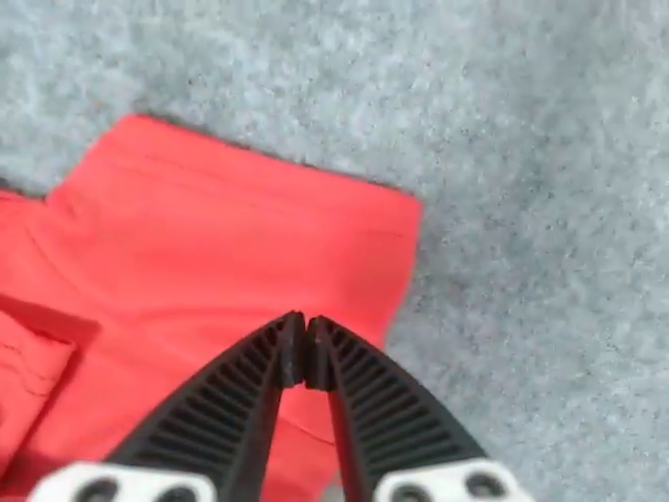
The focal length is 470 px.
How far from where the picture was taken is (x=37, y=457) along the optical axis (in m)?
0.16

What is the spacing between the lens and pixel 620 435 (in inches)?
8.12

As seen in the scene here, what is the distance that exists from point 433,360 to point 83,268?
128 mm

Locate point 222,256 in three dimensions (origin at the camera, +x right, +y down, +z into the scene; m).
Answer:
(-0.041, 0.002, 0.159)

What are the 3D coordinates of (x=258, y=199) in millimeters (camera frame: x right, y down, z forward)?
(-29, -18, 159)

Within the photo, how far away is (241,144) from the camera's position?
6.18 inches

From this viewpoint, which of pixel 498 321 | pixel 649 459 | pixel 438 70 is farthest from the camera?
pixel 649 459

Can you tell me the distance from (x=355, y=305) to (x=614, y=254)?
0.348 feet

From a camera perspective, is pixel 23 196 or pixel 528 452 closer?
pixel 23 196

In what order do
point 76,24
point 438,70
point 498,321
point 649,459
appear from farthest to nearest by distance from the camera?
point 649,459 → point 498,321 → point 438,70 → point 76,24

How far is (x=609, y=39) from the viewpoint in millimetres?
172

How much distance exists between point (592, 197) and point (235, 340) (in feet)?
0.47

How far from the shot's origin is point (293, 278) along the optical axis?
0.17 metres

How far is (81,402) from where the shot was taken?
0.16 metres

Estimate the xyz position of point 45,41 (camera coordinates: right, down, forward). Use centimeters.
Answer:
(-9.0, -6.3, 14.1)

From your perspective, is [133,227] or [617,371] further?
[617,371]

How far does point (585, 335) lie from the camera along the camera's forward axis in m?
0.19

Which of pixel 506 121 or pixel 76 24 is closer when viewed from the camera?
pixel 76 24

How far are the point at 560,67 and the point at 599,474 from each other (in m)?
0.17

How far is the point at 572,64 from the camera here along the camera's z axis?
0.17m

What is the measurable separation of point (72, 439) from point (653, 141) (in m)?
0.24

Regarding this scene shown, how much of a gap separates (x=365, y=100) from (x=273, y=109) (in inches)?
1.23

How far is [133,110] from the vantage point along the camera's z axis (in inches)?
5.88
